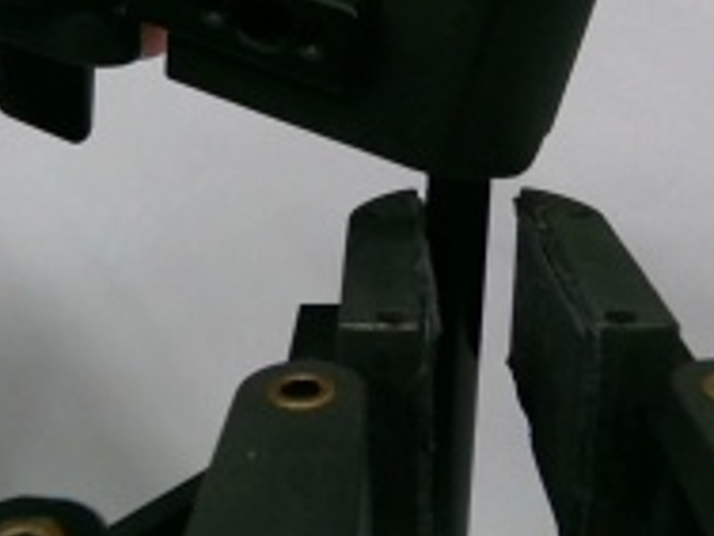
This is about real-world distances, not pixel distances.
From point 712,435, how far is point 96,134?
0.321 m

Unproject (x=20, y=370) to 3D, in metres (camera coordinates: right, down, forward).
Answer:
(-0.103, 0.031, 0.260)

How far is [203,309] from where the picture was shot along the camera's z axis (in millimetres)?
268

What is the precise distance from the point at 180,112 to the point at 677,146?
20.2cm

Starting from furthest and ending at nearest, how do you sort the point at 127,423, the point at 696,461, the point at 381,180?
the point at 381,180 > the point at 127,423 > the point at 696,461

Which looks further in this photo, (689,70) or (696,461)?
(689,70)

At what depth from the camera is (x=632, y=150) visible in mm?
297

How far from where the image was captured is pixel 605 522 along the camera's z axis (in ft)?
0.264

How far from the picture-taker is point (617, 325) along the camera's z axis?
0.238ft

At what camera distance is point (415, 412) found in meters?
0.075

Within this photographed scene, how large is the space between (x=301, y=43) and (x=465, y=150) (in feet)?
0.057

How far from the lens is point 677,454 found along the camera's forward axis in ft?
0.220

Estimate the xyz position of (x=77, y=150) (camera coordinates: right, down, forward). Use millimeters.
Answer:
(-114, -49, 339)

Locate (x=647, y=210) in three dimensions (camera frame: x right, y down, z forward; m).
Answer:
(0.098, -0.019, 0.274)

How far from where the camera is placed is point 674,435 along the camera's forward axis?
0.068 m

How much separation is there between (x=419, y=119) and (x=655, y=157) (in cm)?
24.3

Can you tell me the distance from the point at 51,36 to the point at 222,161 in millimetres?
230

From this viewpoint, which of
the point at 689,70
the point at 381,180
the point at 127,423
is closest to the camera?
the point at 127,423

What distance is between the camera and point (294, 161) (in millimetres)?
318

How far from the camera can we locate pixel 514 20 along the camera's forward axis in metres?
0.067

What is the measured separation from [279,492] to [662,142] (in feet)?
0.897

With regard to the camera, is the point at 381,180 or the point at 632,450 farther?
the point at 381,180
